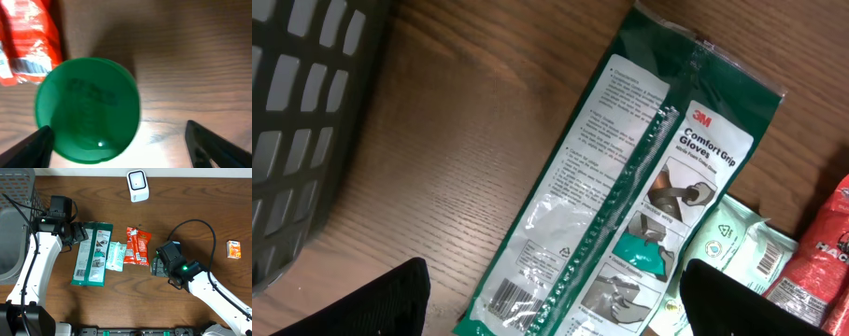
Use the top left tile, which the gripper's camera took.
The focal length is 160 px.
> Please tell me if, in the camera image, the end effector must shift up or down to be aimed at the red packet seen at column 18, row 36.
Up
> The red packet seen at column 18, row 36, relative to the gripper: left side or right side?
Left
> What distance along the pointing axis separates the jaws from the red packet seen at column 18, row 36? No need to be exact.
77 millimetres
